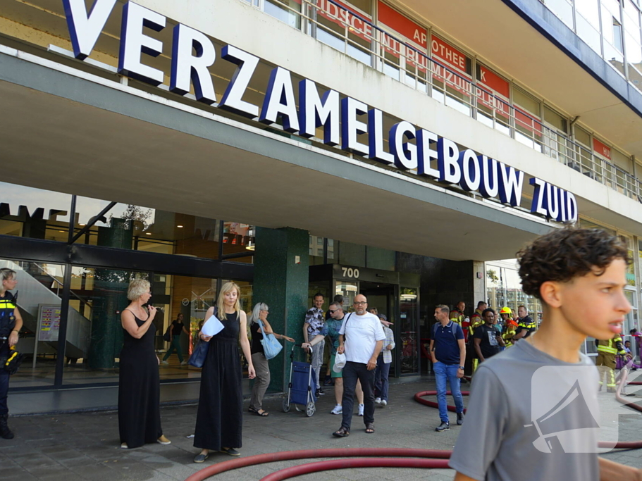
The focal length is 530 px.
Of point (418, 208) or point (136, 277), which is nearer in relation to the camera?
point (418, 208)

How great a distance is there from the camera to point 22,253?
1028 centimetres

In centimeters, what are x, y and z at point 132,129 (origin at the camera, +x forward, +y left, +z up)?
(631, 222, 130)

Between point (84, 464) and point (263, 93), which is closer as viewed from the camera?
point (84, 464)

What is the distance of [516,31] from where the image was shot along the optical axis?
1399 centimetres

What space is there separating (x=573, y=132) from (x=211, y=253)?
14262 millimetres

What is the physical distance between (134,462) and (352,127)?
555 cm

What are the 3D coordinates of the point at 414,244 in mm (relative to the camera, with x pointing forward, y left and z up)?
(13968, -2449, -93)

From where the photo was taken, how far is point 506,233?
12.6 metres

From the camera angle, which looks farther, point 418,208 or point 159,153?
point 418,208

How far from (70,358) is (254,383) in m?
4.40

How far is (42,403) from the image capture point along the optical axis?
9075mm

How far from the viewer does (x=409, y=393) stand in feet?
38.0

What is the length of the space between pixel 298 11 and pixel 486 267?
11.1 meters

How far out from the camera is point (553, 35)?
14.2 metres

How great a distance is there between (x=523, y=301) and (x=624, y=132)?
838cm

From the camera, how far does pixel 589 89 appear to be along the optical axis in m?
17.2

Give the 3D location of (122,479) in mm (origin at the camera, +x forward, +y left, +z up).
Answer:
(5150, 1898, -2292)

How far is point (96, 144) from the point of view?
6.83m

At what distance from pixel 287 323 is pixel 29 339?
5018 millimetres

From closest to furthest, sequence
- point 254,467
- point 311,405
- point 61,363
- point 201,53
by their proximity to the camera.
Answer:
point 254,467 → point 201,53 → point 311,405 → point 61,363

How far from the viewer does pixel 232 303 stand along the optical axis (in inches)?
244

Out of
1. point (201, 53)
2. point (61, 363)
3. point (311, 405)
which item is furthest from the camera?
point (61, 363)
